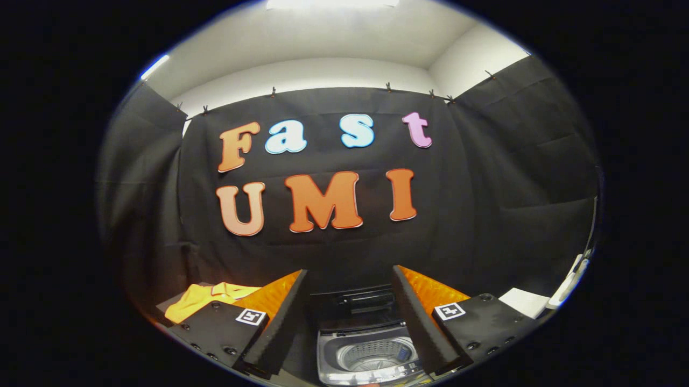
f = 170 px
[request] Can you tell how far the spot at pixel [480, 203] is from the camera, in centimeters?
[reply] 91.0 cm.
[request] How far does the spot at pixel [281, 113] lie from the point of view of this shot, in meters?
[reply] 0.921 m.
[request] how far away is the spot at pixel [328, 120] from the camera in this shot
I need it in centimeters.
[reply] 94.7 cm.
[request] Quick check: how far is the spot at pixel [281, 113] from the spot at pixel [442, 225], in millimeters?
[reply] 1301 mm.
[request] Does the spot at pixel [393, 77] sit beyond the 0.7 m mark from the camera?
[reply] Yes.
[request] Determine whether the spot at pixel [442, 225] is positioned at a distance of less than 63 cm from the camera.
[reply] No.
